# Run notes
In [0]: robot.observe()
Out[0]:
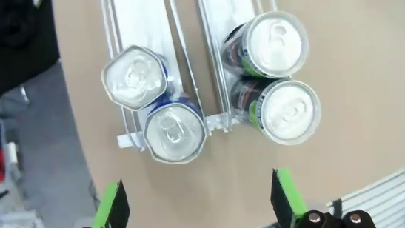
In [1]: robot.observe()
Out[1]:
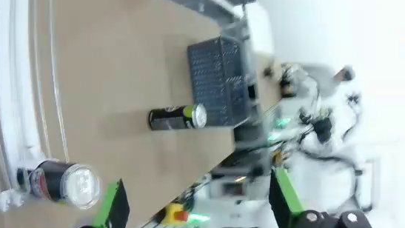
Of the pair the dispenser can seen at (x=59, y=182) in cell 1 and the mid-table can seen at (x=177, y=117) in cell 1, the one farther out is the mid-table can.
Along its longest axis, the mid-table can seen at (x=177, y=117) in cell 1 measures 6 inches.
